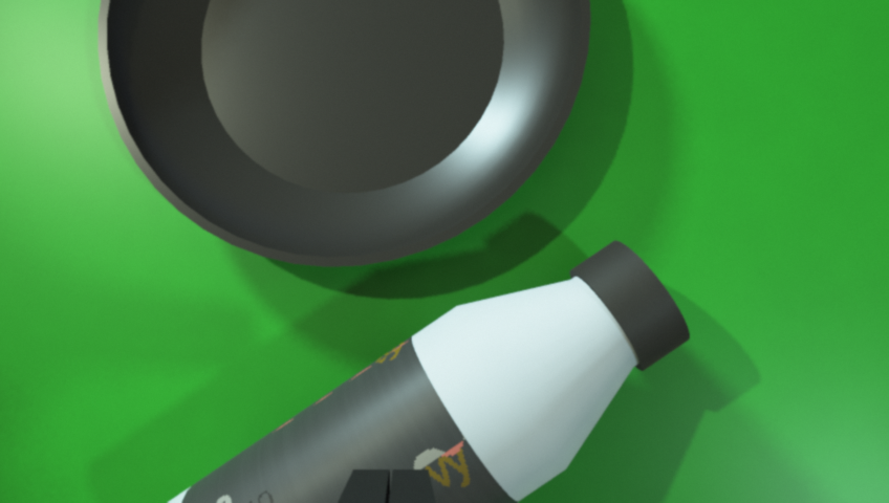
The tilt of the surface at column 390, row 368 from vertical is 31 degrees.
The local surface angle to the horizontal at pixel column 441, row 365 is 37 degrees.
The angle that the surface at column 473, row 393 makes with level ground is 12 degrees.
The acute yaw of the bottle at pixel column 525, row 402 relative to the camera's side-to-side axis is 34 degrees.
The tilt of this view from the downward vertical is 6 degrees.
